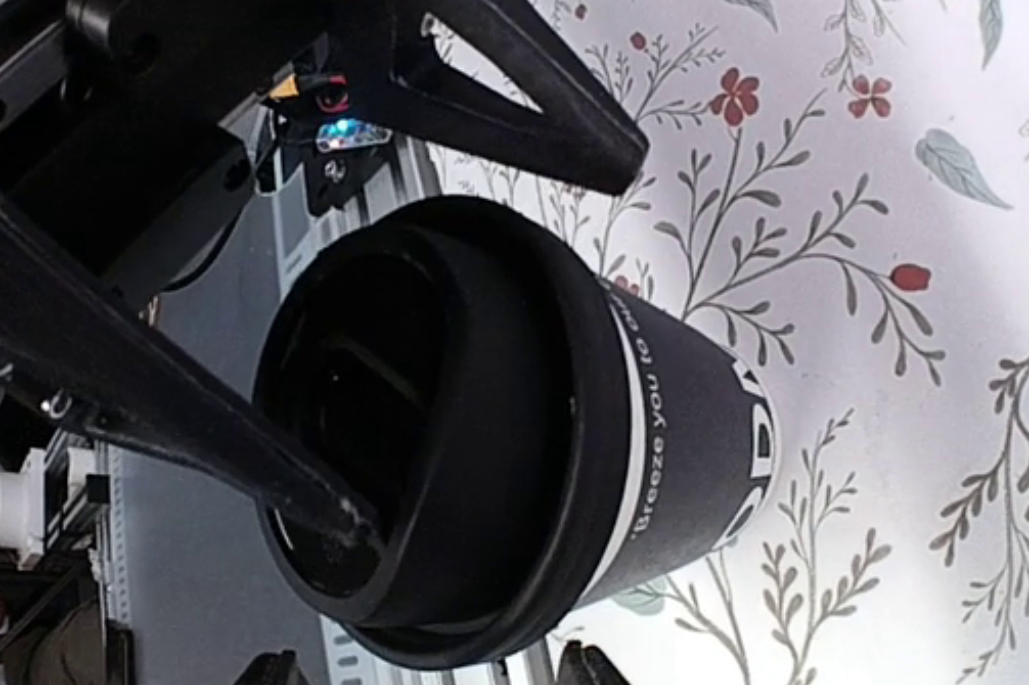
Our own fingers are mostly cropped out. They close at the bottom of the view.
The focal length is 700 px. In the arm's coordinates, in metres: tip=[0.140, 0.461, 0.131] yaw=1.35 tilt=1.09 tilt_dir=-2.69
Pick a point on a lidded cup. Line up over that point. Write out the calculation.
Lidded cup: at (598, 432)
Going straight down, the gripper lands at: (467, 673)
Offset right in the picture ≈ 0.024 m
Offset up in the picture ≈ 0.035 m
Picture right, in the arm's axes = (cos(yaw), sin(yaw)) = (cos(1.35), sin(1.35)) = (0.219, 0.976)
Picture up, in the arm's axes = (-sin(yaw), cos(yaw)) = (-0.976, 0.219)
Move = offset right × picture right + offset up × picture up = 0.024 × (0.219, 0.976) + 0.035 × (-0.976, 0.219) = (-0.029, 0.031) m
Target = tip + move = (0.140, 0.461) + (-0.029, 0.031) = (0.111, 0.492) m
Distance to move = √((-0.029)² + 0.031²) = 0.042 m
Lined up before the move (within 0.02 m)? 0.042 ≥ 0.02, so no
